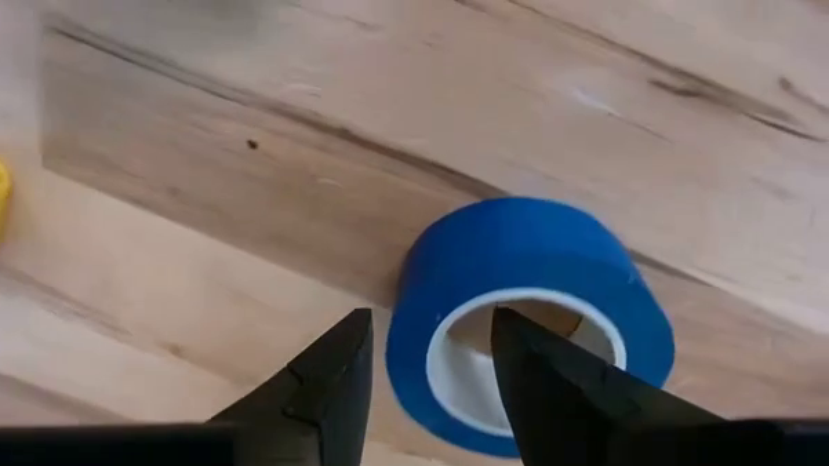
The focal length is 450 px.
The blue tape roll @ 552,262 is positioned to the gripper's right.
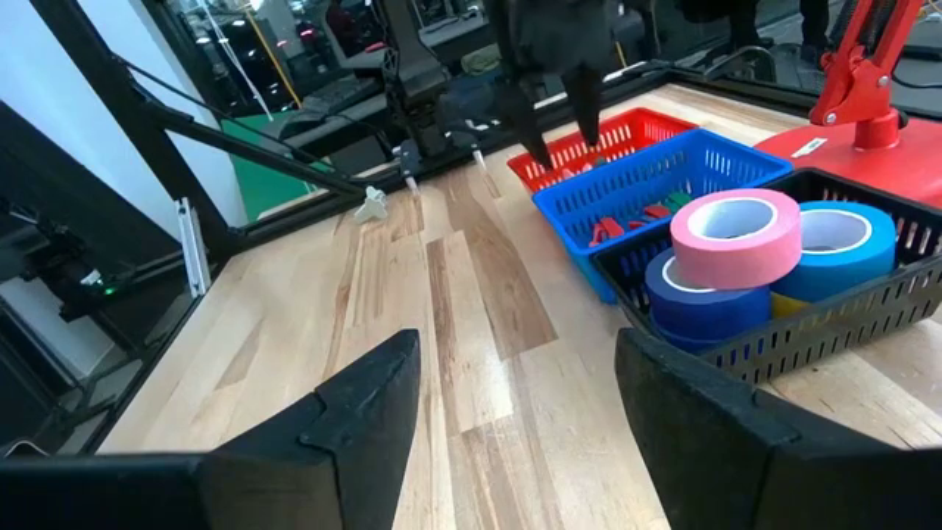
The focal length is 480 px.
The black basket @ 870,318 is positioned to the gripper's right.
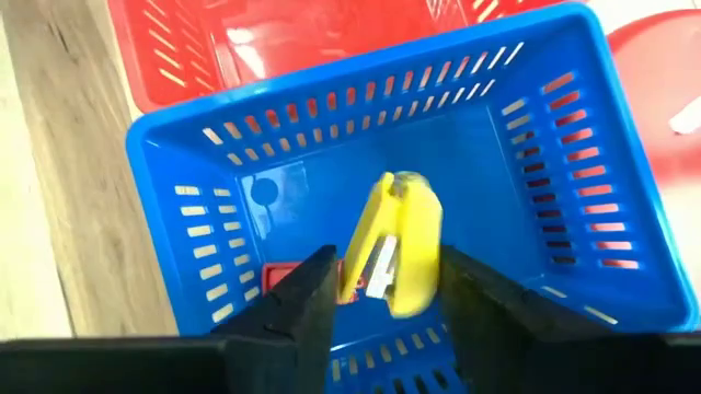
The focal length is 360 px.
The blue basket @ 570,175 is positioned to the gripper's right.
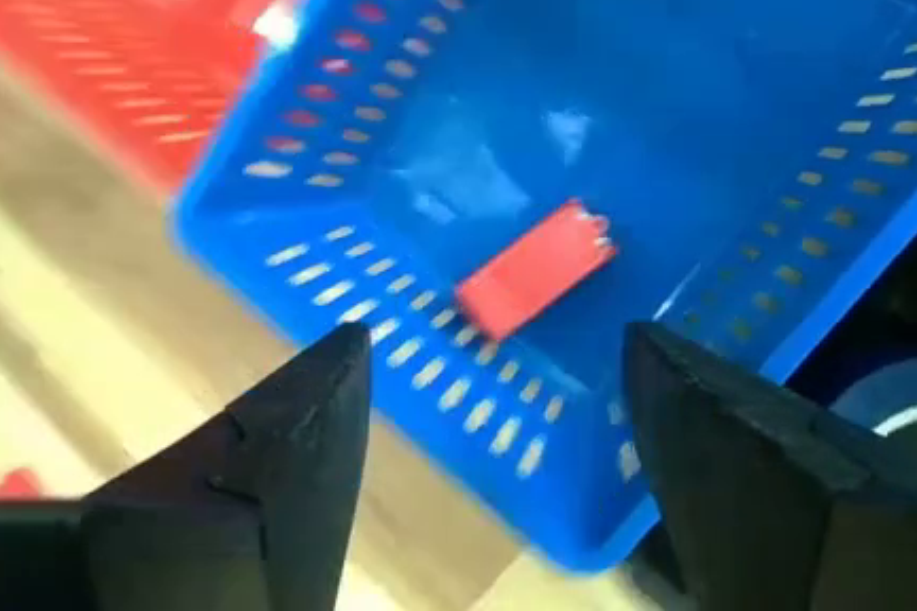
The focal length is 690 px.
The blue bin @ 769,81 is positioned to the gripper's right.
